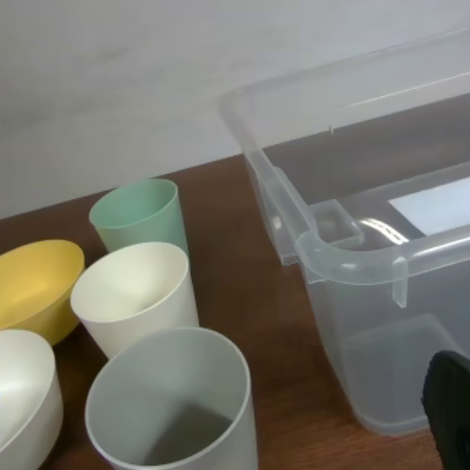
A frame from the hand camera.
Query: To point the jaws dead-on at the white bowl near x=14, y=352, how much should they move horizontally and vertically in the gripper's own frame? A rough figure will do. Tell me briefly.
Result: Shift 141 millimetres to the left and 158 millimetres down.
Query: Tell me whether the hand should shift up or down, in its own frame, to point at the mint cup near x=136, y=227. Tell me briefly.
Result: It's down in the gripper's frame.
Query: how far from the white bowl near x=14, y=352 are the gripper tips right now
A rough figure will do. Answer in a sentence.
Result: The gap from the gripper tips to the white bowl near x=14, y=352 is around 278 millimetres.
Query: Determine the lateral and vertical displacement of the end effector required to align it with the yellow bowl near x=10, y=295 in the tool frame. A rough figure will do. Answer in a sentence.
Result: It's 189 millimetres to the left and 183 millimetres down in the gripper's frame.
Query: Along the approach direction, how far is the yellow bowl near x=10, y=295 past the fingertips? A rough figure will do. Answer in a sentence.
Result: Measured along the approach axis, the fingertips are short of the yellow bowl near x=10, y=295 by 282 millimetres.
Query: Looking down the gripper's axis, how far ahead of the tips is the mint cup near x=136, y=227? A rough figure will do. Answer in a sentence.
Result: The forward distance from the fingertips along the gripper's axis to the mint cup near x=136, y=227 is 232 millimetres.
